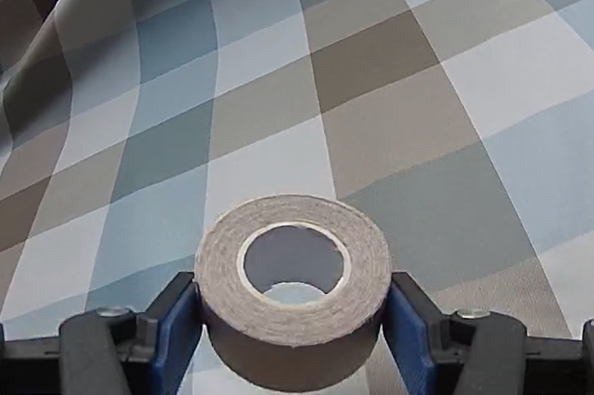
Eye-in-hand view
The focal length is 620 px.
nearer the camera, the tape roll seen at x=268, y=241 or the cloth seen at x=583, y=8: tape roll
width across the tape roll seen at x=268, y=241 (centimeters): 4.2
